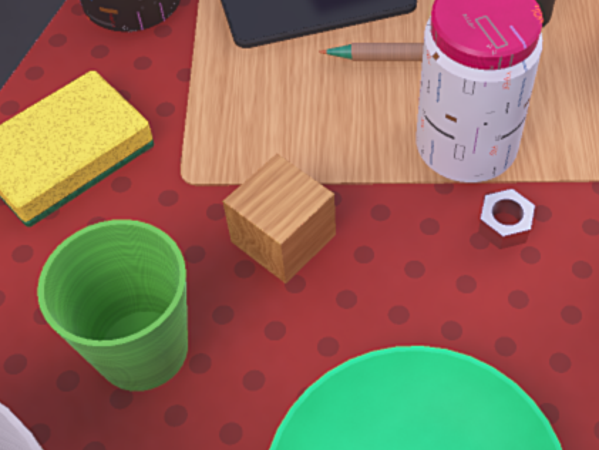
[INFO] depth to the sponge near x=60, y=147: 24.8 inches
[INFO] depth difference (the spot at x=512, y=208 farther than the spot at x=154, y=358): 3.4 inches
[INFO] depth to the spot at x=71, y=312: 21.2 inches
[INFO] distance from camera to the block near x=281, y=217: 22.3 inches
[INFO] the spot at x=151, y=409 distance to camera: 22.0 inches
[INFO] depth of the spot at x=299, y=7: 28.0 inches
